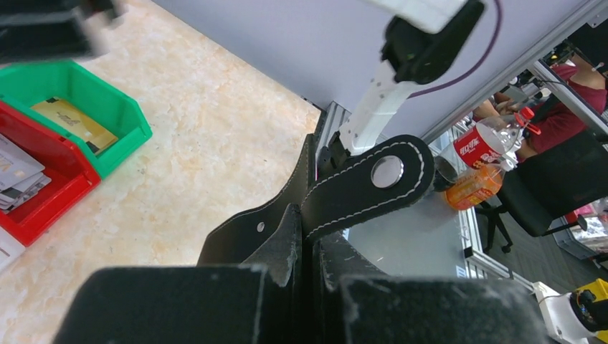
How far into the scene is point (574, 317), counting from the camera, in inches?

It's 32.2 in away.

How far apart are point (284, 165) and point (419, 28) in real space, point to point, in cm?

The distance is about 40.1 cm.

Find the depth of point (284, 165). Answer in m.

0.699 m.

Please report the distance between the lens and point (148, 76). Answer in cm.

Maybe 63.9 cm.

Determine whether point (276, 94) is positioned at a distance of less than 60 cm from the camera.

nope

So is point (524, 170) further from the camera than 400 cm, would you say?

nope

